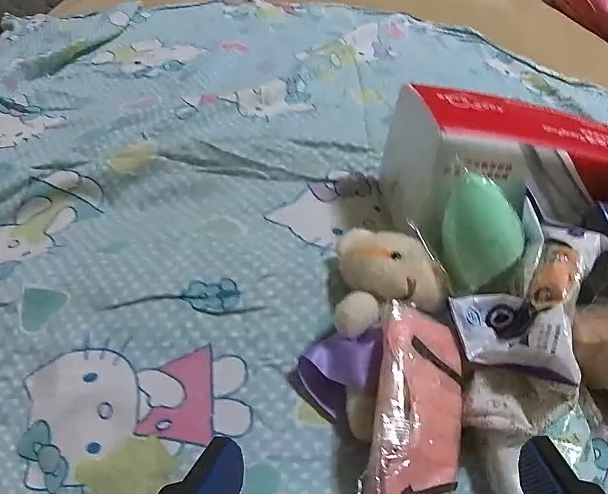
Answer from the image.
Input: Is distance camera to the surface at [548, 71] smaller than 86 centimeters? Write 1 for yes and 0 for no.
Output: 1
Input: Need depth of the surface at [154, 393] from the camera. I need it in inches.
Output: 6.6 inches
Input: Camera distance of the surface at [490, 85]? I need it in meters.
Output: 0.422 meters
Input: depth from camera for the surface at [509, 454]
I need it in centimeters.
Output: 13.9 centimeters
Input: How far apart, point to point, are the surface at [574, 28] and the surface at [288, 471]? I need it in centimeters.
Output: 113.9 centimeters
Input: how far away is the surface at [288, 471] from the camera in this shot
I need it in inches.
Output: 5.9 inches
